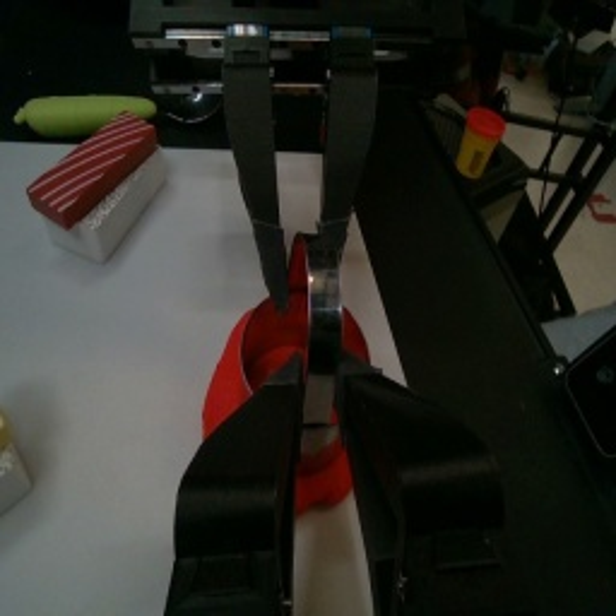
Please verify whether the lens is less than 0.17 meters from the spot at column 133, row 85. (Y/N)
N
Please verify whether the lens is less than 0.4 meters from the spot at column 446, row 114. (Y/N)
N
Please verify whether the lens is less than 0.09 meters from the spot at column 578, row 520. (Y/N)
N
